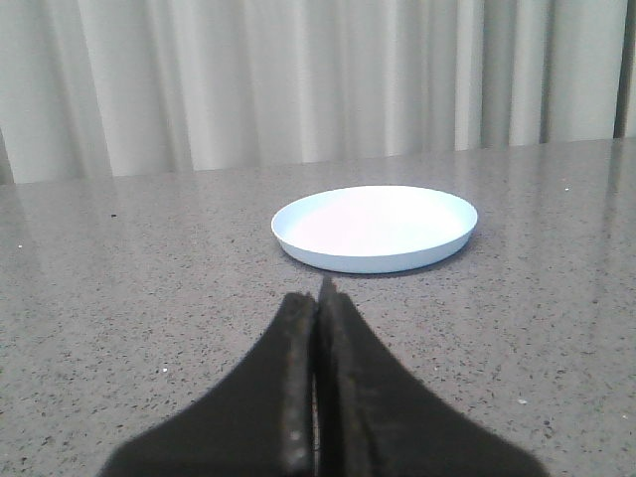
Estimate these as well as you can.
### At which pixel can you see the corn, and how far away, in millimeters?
Corn not visible.

